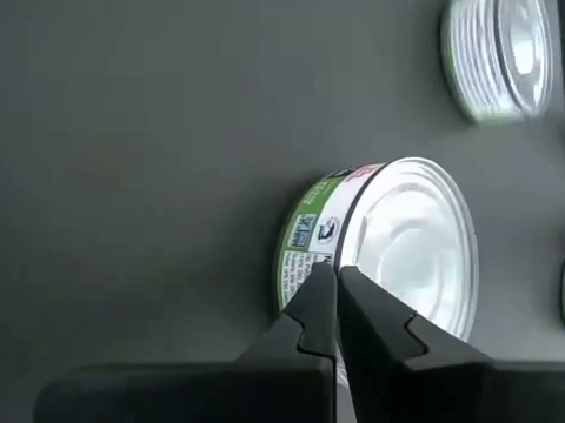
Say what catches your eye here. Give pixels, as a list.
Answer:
- side wall (313, 255)

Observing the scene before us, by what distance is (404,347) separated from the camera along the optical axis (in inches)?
2.36

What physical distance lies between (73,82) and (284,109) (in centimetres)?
6.6

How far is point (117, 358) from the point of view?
0.098m

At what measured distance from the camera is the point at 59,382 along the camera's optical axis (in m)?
0.035

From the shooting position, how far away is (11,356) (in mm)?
84

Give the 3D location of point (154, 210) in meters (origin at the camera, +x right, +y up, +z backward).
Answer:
(-0.035, 0.000, -0.105)

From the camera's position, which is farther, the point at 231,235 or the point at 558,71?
the point at 558,71

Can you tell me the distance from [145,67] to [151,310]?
0.066 metres

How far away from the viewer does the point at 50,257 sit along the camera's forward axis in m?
0.089

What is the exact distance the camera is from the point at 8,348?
0.084 meters

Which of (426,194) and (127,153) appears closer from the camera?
(127,153)

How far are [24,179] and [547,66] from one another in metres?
0.293

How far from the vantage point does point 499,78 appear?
207mm

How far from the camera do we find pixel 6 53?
0.279ft

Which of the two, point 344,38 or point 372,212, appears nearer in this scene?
point 372,212

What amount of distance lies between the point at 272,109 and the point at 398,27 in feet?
0.314

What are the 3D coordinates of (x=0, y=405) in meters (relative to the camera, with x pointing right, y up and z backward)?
(-0.060, -0.041, -0.083)
